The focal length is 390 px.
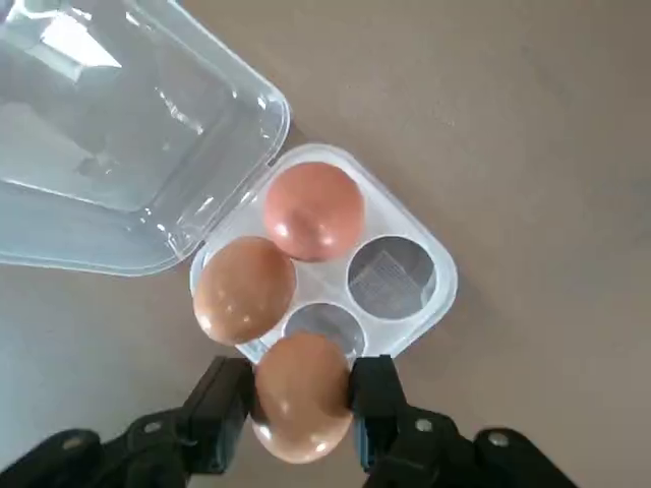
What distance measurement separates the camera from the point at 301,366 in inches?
5.09

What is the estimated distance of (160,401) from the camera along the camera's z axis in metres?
0.247

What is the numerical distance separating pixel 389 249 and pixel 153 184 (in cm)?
11.8

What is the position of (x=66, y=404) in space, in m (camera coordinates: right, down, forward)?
(-0.171, 0.102, 0.254)

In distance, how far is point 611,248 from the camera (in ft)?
0.653

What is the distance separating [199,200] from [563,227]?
0.590 feet

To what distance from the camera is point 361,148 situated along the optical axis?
20.0cm

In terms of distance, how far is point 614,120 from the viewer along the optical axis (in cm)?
18.6

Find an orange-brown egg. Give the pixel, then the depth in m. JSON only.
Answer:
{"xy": [300, 391], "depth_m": 0.125}

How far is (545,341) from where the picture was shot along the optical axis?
0.702 ft

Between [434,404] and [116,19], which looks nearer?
[116,19]

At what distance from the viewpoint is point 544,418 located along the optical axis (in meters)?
0.224

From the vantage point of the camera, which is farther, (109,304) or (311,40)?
(109,304)

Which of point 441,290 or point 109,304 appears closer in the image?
point 441,290

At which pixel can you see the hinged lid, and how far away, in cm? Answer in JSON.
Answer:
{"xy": [112, 151], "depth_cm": 16.0}

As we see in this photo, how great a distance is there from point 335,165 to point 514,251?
0.348 feet

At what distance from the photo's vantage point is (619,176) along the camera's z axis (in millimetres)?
191

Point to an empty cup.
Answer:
(322, 327)

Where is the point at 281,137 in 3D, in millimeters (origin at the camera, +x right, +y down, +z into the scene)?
(-20, -47, 167)

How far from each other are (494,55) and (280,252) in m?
0.137
